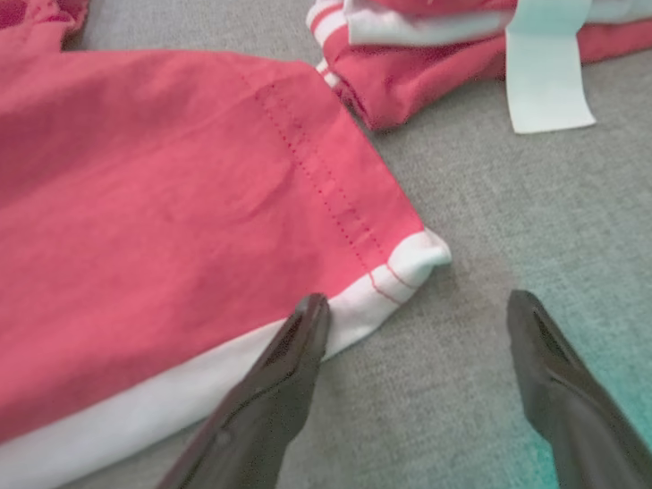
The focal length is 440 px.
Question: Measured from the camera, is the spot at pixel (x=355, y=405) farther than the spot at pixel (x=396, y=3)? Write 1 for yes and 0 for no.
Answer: 0

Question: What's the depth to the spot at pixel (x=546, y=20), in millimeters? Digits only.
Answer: 125

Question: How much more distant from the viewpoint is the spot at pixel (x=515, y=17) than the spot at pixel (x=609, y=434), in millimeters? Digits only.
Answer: 66

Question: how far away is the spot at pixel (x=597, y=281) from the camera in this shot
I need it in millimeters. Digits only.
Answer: 95

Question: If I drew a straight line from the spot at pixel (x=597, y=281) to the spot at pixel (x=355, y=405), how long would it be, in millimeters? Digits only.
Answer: 64

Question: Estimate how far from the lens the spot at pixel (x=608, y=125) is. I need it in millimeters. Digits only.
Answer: 120

